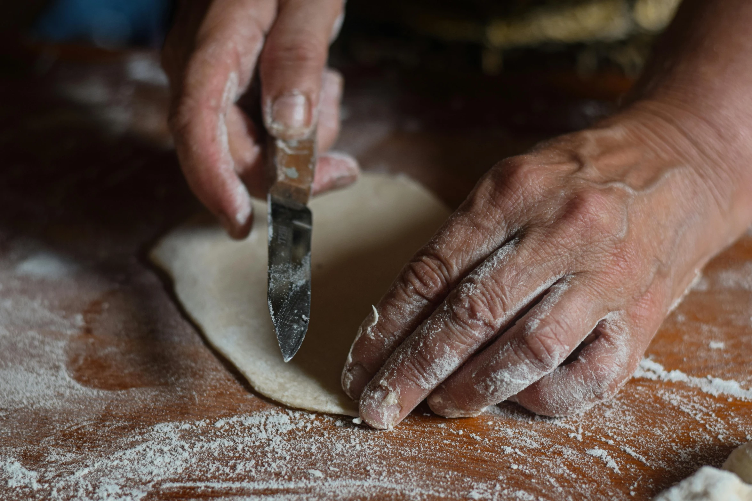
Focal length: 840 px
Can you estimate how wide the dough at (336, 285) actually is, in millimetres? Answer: Roughly 124 mm
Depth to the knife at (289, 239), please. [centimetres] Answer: Roughly 35.0 cm
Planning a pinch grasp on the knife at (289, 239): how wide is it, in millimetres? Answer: Roughly 17 mm
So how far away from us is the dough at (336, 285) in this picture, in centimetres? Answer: Roughly 37.7 cm
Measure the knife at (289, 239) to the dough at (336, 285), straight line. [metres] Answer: Roughly 0.039 m
